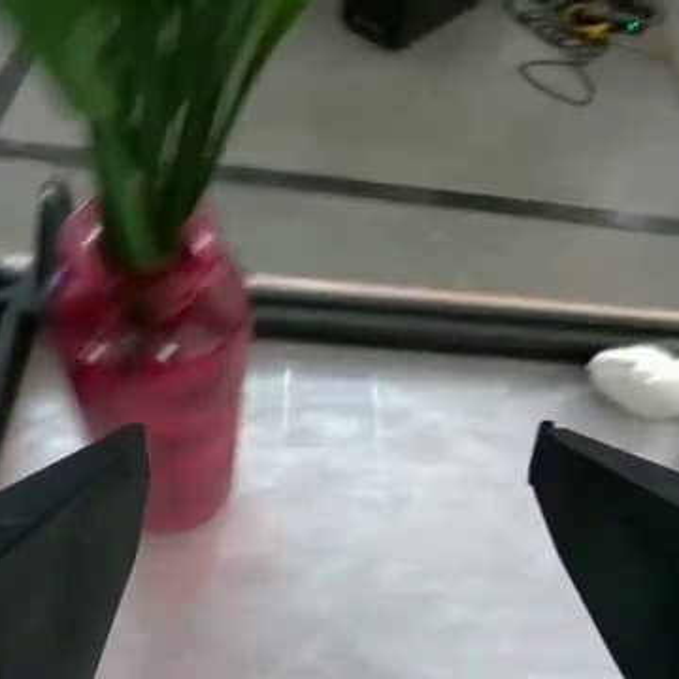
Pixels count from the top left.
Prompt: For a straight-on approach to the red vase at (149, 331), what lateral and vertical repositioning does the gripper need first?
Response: 4.3 centimeters to the left / 1.1 centimeters up

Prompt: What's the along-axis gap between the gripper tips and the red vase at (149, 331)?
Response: 3.5 centimeters

